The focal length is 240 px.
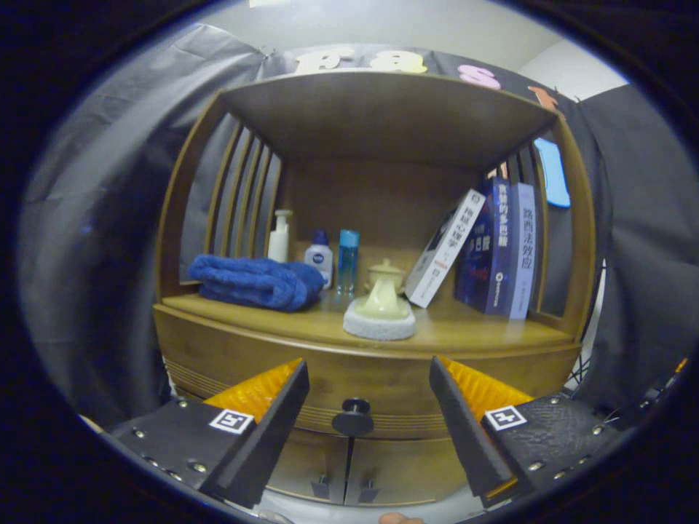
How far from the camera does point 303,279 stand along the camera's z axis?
0.310 metres

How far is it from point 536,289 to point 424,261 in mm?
227

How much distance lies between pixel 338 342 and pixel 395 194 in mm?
463

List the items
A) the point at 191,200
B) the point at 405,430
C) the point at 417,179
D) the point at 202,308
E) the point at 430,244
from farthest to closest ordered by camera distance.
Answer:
1. the point at 191,200
2. the point at 417,179
3. the point at 430,244
4. the point at 202,308
5. the point at 405,430

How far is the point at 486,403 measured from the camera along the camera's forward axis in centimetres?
7.4

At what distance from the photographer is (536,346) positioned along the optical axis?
0.620 ft

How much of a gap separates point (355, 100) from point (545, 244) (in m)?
0.404

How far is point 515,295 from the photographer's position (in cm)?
30.3

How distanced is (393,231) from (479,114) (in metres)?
0.363

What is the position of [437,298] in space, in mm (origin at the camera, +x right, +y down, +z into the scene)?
(188, 90, 480)

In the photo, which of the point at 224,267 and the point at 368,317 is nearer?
the point at 368,317

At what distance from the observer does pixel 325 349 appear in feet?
0.657

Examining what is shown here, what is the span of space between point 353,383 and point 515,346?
0.175m

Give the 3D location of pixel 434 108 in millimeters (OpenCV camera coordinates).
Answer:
(132, -298, 299)

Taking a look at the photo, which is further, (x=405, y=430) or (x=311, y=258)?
(x=311, y=258)

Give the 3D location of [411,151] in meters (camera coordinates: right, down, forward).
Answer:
(0.135, -0.292, 0.478)

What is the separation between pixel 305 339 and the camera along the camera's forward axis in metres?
0.216

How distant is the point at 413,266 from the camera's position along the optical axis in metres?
0.556

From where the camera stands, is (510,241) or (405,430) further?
(510,241)

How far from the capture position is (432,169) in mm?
547

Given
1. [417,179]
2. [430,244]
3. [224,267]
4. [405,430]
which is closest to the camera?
[405,430]

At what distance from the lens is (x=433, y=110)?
0.306 m

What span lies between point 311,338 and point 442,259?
0.265 metres
